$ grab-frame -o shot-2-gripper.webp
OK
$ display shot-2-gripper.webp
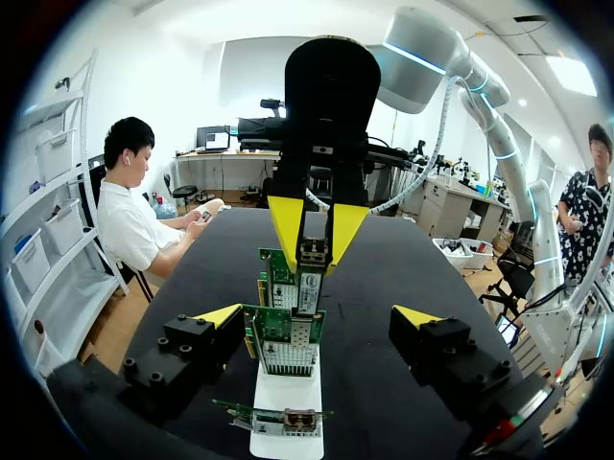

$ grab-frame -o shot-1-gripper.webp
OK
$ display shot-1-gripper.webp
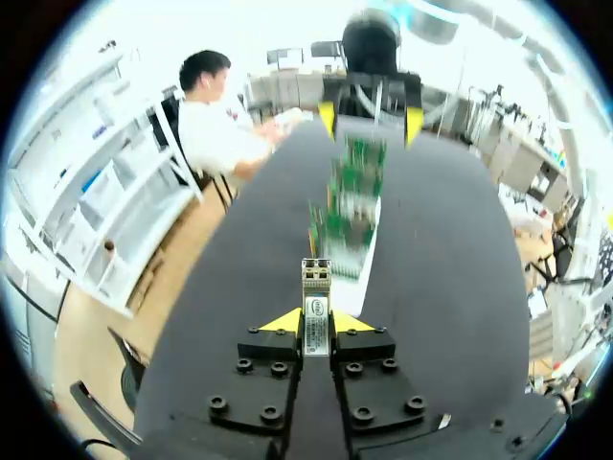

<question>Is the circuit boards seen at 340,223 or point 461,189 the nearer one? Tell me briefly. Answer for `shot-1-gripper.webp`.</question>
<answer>The nearer one is the circuit boards seen at 340,223.</answer>
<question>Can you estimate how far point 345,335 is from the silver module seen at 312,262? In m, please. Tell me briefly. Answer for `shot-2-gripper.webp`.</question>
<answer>Looks like 0.22 metres.</answer>
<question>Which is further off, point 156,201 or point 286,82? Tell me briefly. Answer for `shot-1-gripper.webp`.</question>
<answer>Point 286,82 is more distant.</answer>
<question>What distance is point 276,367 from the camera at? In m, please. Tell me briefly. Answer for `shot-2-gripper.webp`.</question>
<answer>0.17 metres or so.</answer>
